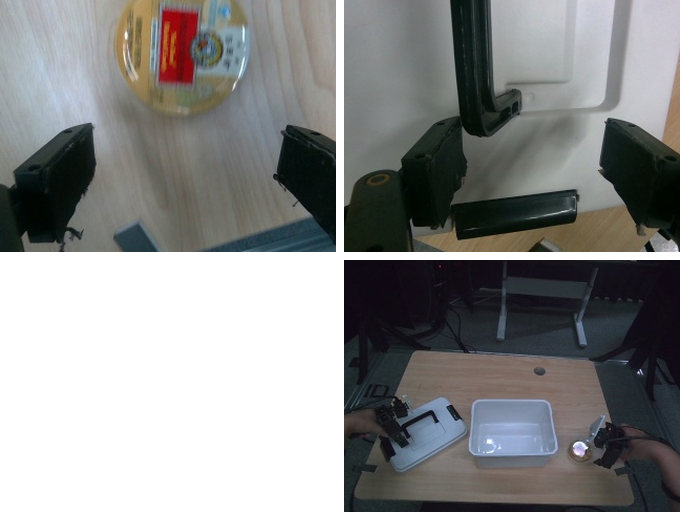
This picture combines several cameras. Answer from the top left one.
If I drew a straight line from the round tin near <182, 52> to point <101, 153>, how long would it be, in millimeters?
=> My estimate is 81 millimeters.
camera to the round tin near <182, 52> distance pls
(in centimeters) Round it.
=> Roughly 12 centimeters from the viewpoint.
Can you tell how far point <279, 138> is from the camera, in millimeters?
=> Maybe 161 millimeters.
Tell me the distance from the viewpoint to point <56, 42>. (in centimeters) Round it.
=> I'd say 13 centimeters.
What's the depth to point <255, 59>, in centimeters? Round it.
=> Around 15 centimeters.
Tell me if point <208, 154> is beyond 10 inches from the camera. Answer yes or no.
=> No
